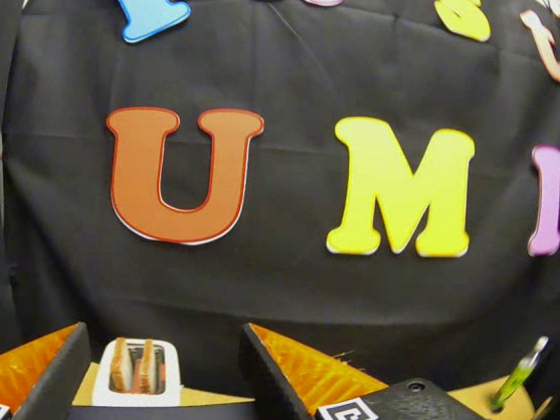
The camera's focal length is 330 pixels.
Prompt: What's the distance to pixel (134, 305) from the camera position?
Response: 0.577 metres

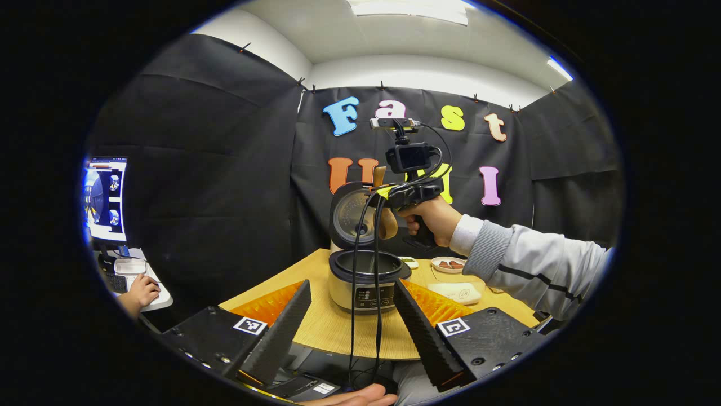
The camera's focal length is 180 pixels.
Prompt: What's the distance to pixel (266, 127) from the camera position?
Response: 0.874 metres

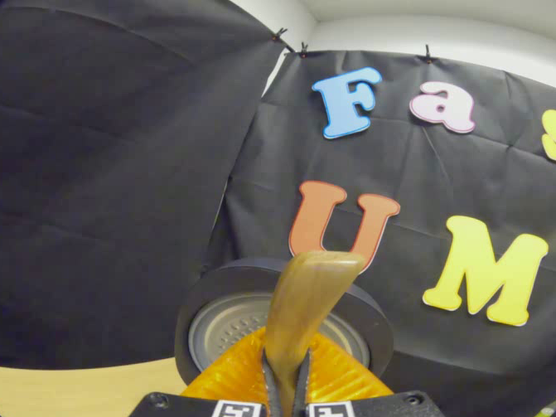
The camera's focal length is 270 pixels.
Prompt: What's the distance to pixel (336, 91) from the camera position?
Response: 0.936 metres

